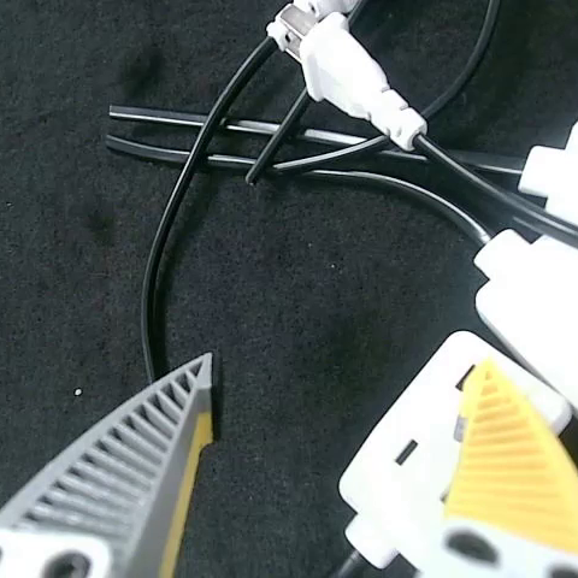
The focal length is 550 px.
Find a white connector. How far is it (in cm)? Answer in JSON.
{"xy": [343, 77], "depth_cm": 15.0}
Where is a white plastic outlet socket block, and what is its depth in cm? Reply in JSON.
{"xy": [396, 481], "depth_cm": 13.3}
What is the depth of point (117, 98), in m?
0.200
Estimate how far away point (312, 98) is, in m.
0.166
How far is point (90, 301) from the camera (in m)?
0.191
